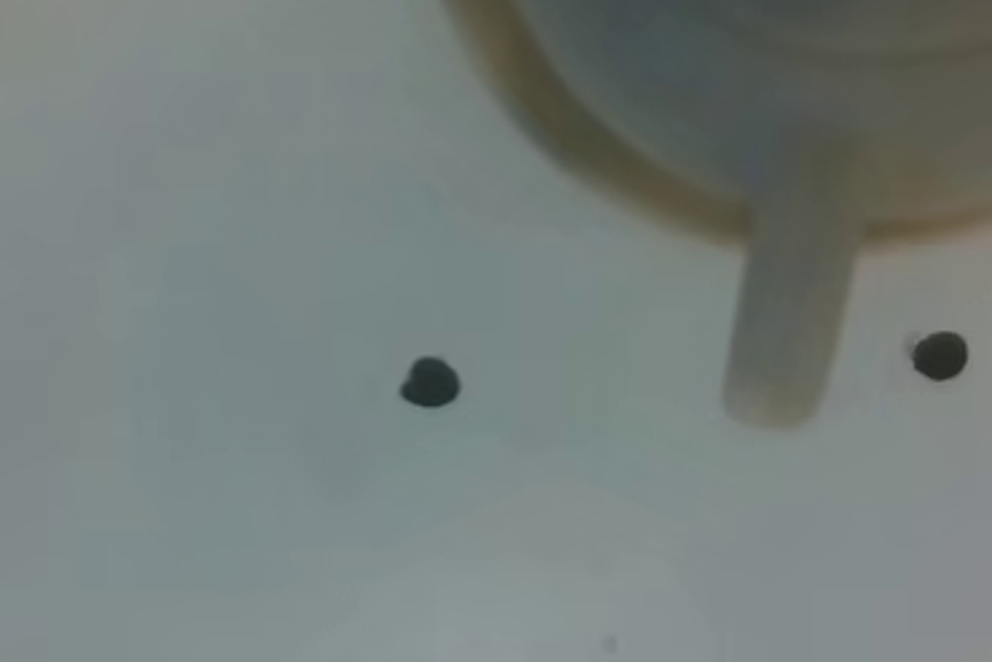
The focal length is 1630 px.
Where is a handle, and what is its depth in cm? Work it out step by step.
Location: (807, 224)
Opposite edges: (775, 427), (818, 148)
Span in pixels = √((818 - 775)² + (427 - 148)²) = 282 px
Real span ≈ 3.0 cm
Depth = focal length · real span / span in pixels = 1630 · 3.0 / 282 = 17.3 cm
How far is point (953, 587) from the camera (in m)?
0.228
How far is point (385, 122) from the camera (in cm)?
23.0
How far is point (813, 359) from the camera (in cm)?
16.8
